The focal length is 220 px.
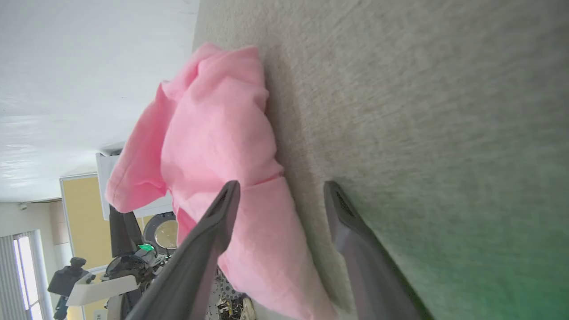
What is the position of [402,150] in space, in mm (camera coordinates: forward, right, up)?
(71, 38, 3)

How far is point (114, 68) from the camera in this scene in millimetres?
655

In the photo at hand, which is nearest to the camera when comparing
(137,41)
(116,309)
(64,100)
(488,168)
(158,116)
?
(488,168)

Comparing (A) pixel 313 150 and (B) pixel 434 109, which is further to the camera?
(A) pixel 313 150

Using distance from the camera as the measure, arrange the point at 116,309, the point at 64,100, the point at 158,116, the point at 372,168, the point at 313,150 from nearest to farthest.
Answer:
the point at 372,168 → the point at 313,150 → the point at 158,116 → the point at 116,309 → the point at 64,100

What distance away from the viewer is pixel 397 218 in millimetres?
78

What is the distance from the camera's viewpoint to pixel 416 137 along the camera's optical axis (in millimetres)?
67

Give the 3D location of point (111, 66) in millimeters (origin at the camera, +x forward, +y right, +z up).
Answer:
(643, -524, 284)

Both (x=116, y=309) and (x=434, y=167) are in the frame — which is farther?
(x=116, y=309)

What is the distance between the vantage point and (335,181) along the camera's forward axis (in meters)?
0.101

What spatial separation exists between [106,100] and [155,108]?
2.918 feet

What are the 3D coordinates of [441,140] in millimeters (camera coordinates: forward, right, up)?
(61, 44, 5)

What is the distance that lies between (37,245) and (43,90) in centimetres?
303.1

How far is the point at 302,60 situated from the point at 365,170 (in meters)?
0.062

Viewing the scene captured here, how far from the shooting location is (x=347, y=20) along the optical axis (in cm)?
7.9

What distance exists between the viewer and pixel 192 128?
0.134 meters

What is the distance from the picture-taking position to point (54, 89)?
0.672 metres

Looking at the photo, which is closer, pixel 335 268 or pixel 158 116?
pixel 335 268

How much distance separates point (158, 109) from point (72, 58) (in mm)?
674

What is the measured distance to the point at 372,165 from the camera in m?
0.083

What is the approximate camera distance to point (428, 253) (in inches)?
2.80

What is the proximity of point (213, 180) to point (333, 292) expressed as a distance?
0.308ft

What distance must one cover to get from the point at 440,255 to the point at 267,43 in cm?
13.6
